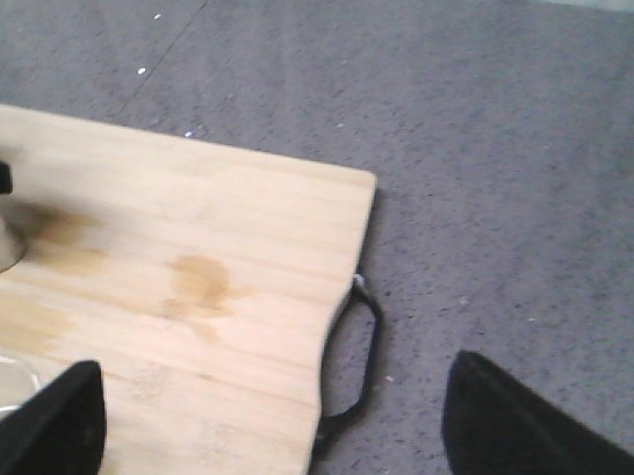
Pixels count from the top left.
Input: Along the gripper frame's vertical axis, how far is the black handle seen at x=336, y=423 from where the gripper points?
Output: 10.7 centimeters down
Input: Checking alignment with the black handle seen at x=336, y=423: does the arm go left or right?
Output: right
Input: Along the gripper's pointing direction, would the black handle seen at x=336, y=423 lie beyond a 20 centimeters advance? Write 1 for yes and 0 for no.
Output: 0
